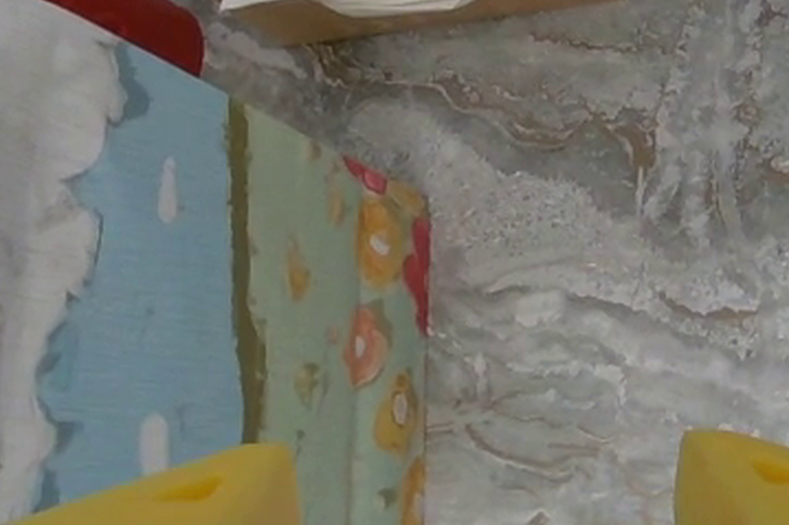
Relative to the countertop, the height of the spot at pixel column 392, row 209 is 3 cm.
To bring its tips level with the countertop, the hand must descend 27 cm.
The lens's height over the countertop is 36 cm.
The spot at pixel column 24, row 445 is 21 cm above the countertop.
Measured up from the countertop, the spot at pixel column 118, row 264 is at 19 cm.
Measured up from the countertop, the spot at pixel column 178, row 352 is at 17 cm.
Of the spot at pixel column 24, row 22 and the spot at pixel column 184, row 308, the spot at pixel column 24, row 22 is higher.
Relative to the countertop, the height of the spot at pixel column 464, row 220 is 0 cm.
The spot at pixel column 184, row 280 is 17 cm above the countertop.
